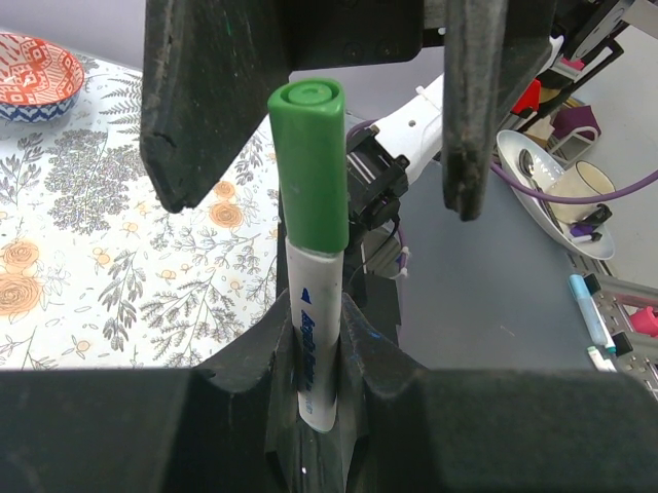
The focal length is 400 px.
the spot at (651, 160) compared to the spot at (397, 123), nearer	the spot at (397, 123)
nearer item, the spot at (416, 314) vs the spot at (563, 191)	the spot at (416, 314)
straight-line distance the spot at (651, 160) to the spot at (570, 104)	23.2 inches
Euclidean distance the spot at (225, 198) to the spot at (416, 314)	10.8 inches
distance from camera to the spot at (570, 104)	96.1 inches
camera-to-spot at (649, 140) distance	83.4 inches
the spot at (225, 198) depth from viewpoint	19.4 inches
